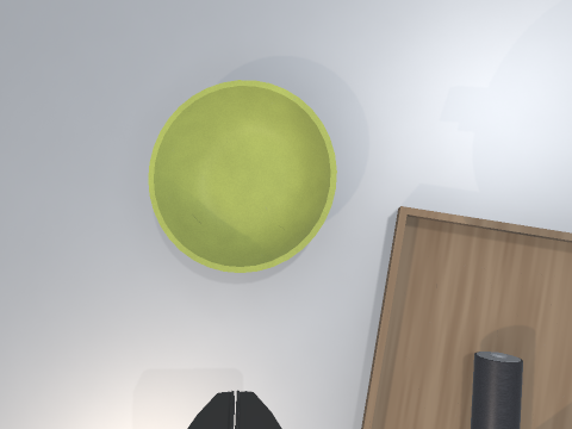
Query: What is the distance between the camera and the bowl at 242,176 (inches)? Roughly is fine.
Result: ~11 inches
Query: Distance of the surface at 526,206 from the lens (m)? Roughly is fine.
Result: ~0.25 meters
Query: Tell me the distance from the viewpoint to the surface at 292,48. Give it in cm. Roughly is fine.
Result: ~27 centimeters
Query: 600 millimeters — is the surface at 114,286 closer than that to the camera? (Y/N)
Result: Y
